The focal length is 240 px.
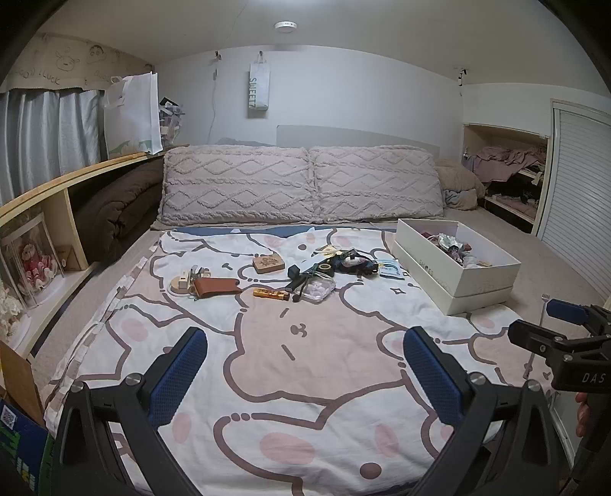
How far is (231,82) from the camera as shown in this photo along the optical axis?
3.503 ft

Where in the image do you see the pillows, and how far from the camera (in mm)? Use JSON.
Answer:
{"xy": [301, 183], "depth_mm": 967}

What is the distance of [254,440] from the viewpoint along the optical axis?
8.73 inches

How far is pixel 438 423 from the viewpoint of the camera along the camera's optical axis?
8.89 inches

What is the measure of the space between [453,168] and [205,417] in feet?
5.450

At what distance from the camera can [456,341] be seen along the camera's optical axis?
36.3 centimetres

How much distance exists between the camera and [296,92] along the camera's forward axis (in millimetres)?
1147

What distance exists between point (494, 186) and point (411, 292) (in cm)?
140.7

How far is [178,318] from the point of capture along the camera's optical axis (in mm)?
409

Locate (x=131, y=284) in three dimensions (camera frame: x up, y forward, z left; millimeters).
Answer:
(-51, 451, 410)

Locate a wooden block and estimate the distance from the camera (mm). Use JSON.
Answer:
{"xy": [268, 263], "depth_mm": 611}

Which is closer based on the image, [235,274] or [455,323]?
[455,323]

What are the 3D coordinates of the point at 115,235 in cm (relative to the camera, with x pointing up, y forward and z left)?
(8.2, 55.2, 58.2)

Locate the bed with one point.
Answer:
[565, 275]

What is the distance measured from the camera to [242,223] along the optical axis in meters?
0.894

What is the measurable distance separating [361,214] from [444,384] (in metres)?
0.956

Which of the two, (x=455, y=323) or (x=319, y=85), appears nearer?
(x=455, y=323)

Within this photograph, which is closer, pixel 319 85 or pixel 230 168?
pixel 230 168

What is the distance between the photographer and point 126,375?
0.261 meters

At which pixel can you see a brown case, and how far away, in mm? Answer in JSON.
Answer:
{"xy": [216, 285], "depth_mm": 504}

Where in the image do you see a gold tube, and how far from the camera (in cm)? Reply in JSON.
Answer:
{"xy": [270, 294], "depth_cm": 50.1}

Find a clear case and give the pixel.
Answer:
(316,288)

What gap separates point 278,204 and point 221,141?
2.134 feet
